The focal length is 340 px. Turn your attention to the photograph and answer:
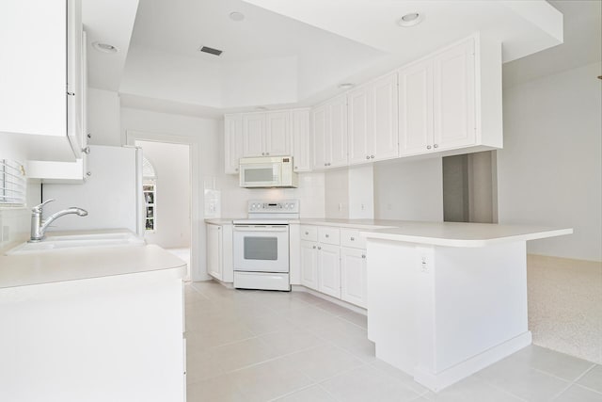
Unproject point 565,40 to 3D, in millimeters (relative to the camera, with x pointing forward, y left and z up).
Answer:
(3961, -3099, 1872)

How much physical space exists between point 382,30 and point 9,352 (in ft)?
8.68

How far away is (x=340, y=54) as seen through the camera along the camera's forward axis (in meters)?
3.43

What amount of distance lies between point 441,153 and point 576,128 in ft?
11.5

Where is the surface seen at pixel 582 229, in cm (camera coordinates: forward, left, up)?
(489, -407, -41)

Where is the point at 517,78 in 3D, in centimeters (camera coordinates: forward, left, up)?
(530, -340, 192)

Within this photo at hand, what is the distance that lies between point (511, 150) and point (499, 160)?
0.85 feet

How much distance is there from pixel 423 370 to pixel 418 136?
1810 millimetres

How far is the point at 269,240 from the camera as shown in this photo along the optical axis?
413cm

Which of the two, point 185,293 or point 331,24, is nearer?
point 331,24

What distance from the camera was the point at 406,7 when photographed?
2168mm

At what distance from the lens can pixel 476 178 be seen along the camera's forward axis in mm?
7191

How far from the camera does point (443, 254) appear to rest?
1.98m

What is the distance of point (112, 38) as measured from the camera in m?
2.37

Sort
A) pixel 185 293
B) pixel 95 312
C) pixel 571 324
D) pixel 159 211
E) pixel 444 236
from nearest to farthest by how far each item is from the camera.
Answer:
1. pixel 95 312
2. pixel 444 236
3. pixel 571 324
4. pixel 185 293
5. pixel 159 211

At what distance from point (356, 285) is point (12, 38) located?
114 inches

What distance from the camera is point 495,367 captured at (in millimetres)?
2137

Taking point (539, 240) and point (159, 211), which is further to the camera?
point (159, 211)

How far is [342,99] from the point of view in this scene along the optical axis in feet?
12.3

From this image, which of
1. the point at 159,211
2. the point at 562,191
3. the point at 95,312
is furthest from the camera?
the point at 159,211

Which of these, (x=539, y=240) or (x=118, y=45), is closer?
(x=118, y=45)

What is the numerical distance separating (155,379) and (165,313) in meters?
0.22

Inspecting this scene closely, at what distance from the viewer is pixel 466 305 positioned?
2.10m
